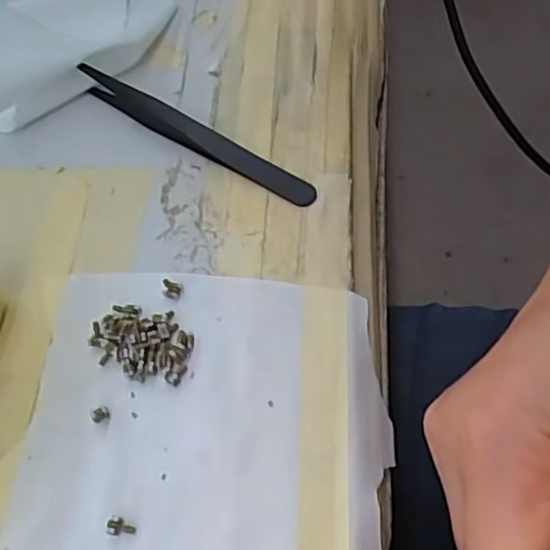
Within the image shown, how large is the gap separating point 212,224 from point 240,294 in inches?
1.30

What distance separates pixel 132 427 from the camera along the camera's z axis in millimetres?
209

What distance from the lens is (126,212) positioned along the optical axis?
10.04 inches

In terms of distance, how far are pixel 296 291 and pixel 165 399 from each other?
0.186 feet

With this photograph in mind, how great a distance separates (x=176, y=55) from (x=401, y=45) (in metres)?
1.26

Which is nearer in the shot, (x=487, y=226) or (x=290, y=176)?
(x=290, y=176)

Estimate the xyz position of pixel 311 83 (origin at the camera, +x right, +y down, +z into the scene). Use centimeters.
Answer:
(1.5, -8.0, 27.9)

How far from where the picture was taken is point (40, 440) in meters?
0.21

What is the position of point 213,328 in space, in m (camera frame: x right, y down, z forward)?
(-0.021, 0.018, 0.225)

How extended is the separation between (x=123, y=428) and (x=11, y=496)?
37 millimetres

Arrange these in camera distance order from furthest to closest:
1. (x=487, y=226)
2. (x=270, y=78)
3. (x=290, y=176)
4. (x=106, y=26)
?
(x=487, y=226)
(x=106, y=26)
(x=270, y=78)
(x=290, y=176)

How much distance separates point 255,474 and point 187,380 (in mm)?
39

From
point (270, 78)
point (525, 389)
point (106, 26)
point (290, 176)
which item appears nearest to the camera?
point (525, 389)

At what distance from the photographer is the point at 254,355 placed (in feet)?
0.71

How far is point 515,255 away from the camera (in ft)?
3.72

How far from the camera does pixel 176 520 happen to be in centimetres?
19.3

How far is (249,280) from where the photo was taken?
0.23 metres

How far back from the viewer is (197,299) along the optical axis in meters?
0.23

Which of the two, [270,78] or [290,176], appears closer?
[290,176]

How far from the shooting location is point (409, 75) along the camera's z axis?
1426 millimetres

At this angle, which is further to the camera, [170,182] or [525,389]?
[170,182]

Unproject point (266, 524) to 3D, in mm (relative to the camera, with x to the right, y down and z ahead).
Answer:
(-2, 72, 189)
